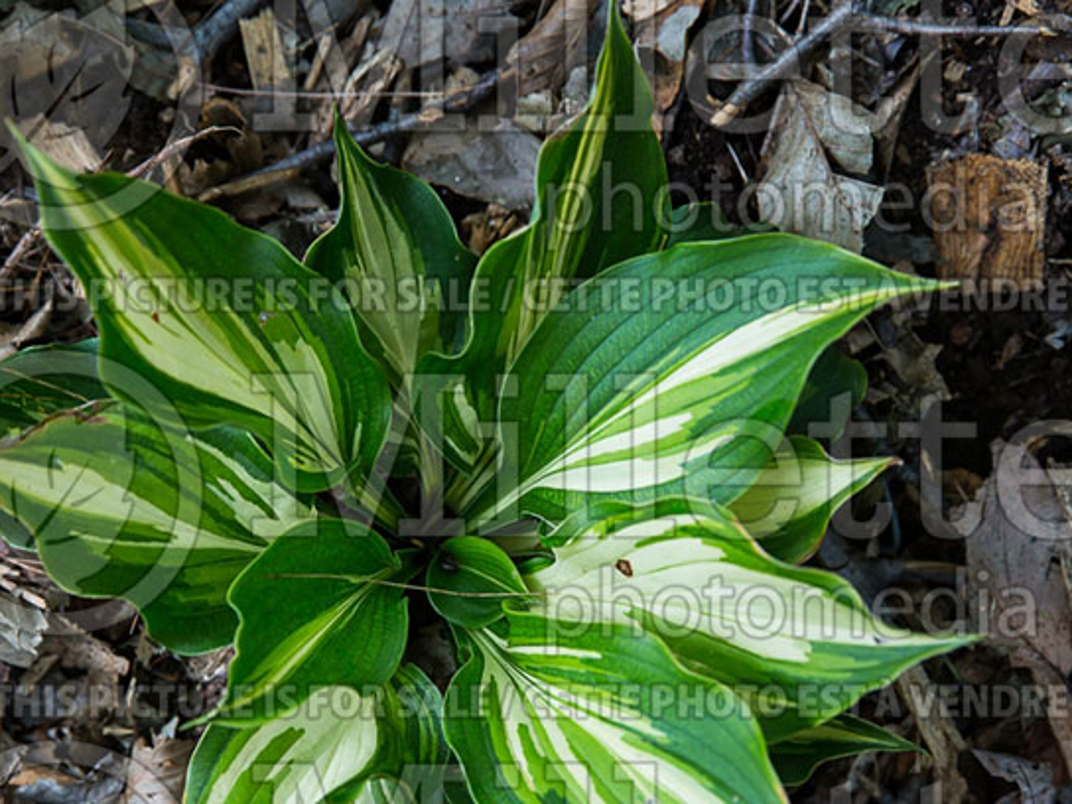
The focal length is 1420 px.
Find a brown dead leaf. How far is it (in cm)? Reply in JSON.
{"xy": [1019, 562], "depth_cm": 48.0}
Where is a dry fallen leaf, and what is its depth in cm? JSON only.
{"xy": [814, 178], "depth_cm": 46.0}
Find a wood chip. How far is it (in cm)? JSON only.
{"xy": [990, 219], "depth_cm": 46.4}
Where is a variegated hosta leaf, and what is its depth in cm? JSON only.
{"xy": [672, 373], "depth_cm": 37.5}
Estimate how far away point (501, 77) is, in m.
0.468
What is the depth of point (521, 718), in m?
0.399
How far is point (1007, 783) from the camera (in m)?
0.504
